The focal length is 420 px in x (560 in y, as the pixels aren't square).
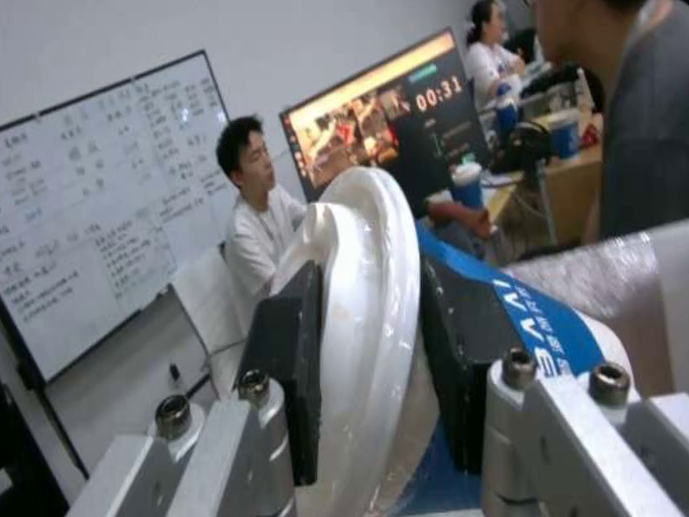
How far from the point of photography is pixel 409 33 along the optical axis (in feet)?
12.987

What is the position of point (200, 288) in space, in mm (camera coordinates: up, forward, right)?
(-100, 1818, -630)

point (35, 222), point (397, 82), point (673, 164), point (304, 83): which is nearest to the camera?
point (673, 164)

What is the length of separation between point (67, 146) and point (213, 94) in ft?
2.809

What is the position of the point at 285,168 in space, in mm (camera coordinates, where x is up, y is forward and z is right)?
(447, 2763, -393)

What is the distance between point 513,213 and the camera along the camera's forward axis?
4.467 ft

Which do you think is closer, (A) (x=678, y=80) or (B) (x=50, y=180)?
(A) (x=678, y=80)

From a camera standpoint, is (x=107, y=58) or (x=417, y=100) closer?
(x=417, y=100)

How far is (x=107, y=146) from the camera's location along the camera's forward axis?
2.105 meters

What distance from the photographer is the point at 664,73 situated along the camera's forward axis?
24.97 inches

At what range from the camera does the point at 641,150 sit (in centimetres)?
63.7

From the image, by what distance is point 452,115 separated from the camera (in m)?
1.312

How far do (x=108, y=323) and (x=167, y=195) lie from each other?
0.596m

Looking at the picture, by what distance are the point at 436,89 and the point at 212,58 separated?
1.789 meters

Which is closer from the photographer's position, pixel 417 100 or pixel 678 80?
pixel 678 80

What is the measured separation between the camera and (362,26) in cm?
351.1

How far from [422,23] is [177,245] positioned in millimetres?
2972

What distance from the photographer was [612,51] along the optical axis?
2.331 feet

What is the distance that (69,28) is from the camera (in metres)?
2.064

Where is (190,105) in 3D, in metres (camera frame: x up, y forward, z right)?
(0.678, 2.437, -0.909)

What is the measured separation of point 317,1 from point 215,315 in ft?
7.168

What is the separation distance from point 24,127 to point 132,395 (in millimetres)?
1158

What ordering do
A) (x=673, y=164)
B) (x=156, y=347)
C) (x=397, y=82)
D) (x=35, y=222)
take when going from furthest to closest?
(x=156, y=347)
(x=35, y=222)
(x=397, y=82)
(x=673, y=164)
